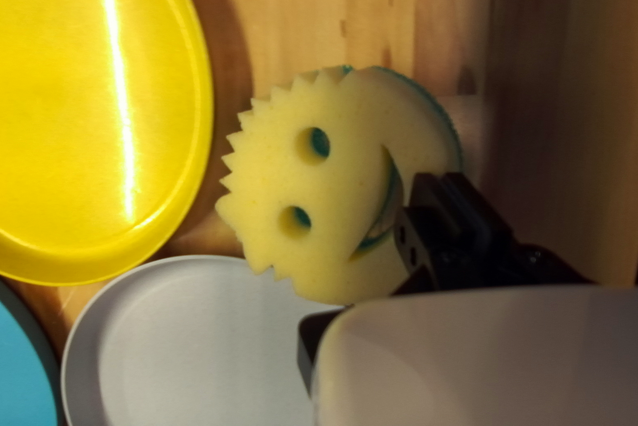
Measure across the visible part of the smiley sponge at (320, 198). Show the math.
True span ≈ 9.3 cm
Edge pixels: (281, 277), (386, 69)
Span in the image = √((386 − 281)² + (277 − 69)²) = 233 px
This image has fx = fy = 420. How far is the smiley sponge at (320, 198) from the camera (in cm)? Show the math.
Depth = focal length × true span ÷ span in the image = 420 × 9.3 ÷ 233 = 16.8 cm
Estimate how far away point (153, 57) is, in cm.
24.4
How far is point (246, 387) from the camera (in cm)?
29.5
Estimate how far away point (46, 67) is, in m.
0.26
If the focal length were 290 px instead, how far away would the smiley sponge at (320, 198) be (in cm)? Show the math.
Depth = focal length × true span ÷ span in the image = 290 × 9.3 ÷ 233 = 11.6 cm
